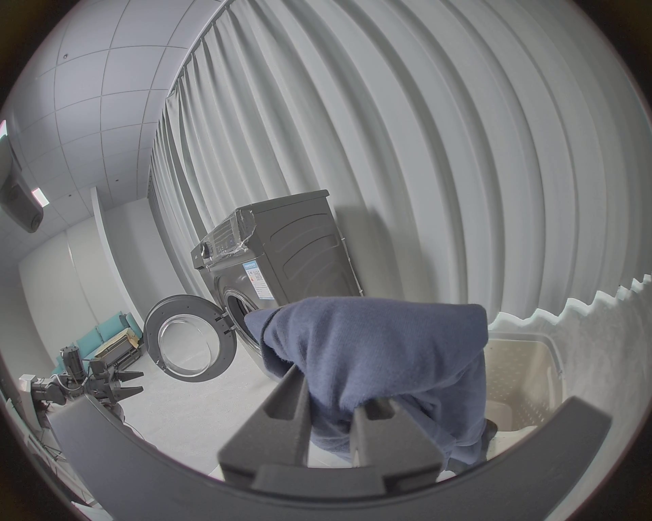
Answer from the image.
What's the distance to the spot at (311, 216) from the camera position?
58.5 cm
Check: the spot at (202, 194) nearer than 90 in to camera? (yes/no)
Yes
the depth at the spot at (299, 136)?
83.7 cm
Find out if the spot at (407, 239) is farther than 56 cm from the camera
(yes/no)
Yes
